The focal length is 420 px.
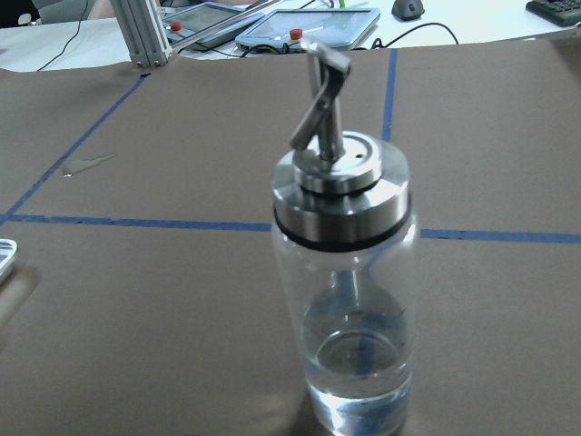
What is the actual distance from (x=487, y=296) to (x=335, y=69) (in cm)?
23.6

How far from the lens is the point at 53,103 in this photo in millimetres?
670

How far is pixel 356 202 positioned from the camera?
0.14 m

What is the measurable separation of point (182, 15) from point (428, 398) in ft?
4.00

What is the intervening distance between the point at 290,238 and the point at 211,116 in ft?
1.46

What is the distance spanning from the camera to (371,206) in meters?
0.14

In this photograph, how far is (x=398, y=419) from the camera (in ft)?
0.77

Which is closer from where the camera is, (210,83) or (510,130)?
(510,130)

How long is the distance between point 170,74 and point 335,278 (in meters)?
0.63

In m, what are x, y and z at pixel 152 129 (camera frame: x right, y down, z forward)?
(-0.185, -0.116, 0.557)

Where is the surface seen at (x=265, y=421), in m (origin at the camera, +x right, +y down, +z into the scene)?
(-0.016, 0.124, 0.254)

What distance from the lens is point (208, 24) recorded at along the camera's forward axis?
109.0 cm

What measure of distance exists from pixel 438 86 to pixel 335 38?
0.45 m

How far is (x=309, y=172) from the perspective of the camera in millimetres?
145

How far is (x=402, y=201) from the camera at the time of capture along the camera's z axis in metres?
0.15

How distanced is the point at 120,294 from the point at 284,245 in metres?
0.24

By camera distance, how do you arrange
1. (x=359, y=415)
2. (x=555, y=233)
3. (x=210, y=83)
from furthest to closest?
(x=210, y=83) → (x=555, y=233) → (x=359, y=415)

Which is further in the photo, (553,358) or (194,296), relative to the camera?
(194,296)

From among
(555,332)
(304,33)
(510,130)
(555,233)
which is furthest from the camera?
(304,33)

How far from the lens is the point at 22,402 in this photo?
28.3 centimetres

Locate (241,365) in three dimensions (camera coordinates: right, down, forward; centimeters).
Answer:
(-3.4, 10.1, 28.4)

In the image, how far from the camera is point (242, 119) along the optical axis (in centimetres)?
54.5

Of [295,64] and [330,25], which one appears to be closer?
[295,64]
